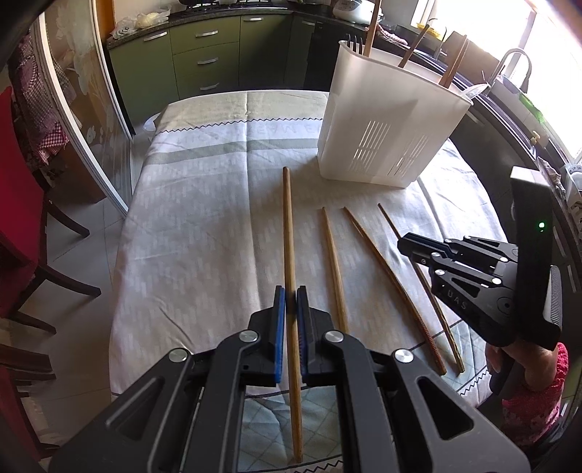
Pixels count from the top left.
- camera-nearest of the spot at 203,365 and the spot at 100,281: The spot at 203,365.
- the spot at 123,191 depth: 32.1 inches.
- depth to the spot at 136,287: 6.9 inches.
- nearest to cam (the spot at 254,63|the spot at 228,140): The spot at 228,140.
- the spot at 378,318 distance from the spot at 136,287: 9.2 inches.
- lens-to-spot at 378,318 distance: 7.5 inches.
